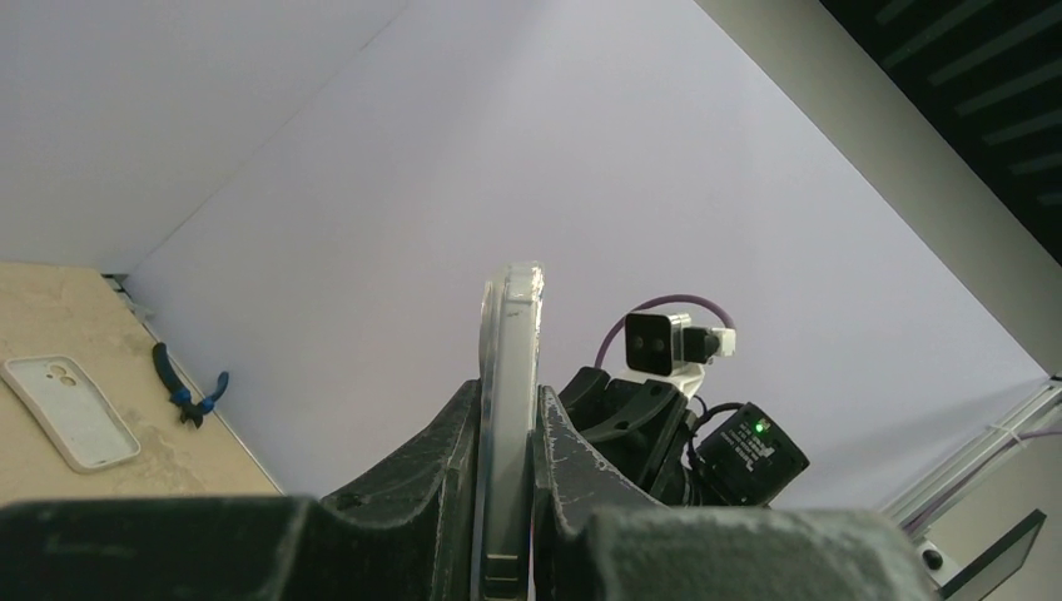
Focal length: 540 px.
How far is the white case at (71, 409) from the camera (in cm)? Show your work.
True span: about 15.4 cm
Edge pixels: (31, 357), (113, 464)
Span in the image = sqrt((113 - 31)^2 + (464 - 357)^2) = 135 px
Distance from the camera = focal length * true span / span in the image = 540 * 15.4 / 135 = 61.6 cm
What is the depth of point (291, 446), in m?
0.839
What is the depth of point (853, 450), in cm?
76.3
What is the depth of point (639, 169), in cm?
79.2
